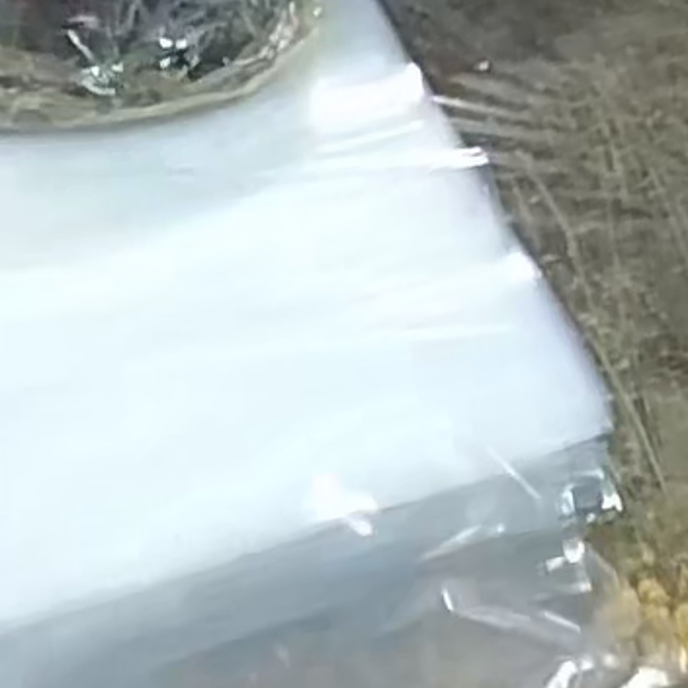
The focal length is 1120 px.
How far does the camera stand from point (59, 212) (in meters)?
0.504

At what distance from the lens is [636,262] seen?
51.2 centimetres

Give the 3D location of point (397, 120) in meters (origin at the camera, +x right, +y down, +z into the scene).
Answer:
(0.026, -0.109, 0.539)

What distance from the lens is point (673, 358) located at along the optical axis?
1.588ft

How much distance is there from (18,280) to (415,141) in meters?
0.194

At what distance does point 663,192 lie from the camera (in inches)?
21.13

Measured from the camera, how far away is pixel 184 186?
52.2 cm

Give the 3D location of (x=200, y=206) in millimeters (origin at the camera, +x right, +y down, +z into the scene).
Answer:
(-67, -65, 520)

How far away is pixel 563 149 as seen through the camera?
0.547 metres

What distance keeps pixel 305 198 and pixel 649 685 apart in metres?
0.270

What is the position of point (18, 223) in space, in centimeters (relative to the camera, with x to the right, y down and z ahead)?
(-14.5, -5.4, 49.5)

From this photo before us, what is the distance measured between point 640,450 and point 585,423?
2.5 cm

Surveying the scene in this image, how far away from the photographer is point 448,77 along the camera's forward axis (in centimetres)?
57.0

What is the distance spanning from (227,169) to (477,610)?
24.7 cm

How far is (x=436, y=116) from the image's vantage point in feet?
1.771

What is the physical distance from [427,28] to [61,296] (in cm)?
24.5

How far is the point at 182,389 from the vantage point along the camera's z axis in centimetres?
47.8
